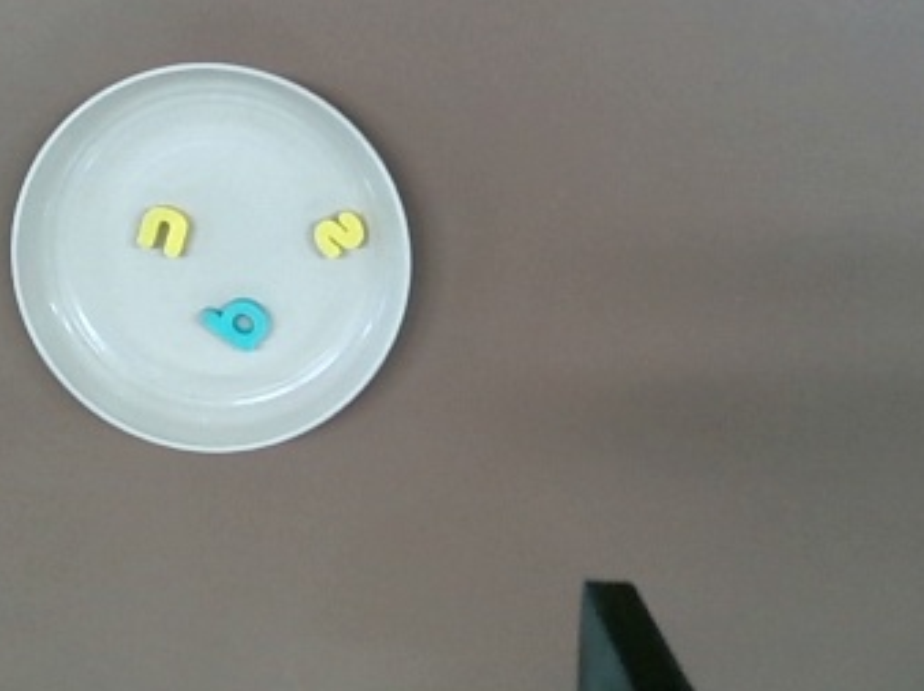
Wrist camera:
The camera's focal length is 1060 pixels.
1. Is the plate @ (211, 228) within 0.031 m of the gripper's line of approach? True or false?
False
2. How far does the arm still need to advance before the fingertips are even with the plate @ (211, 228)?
0.38 m
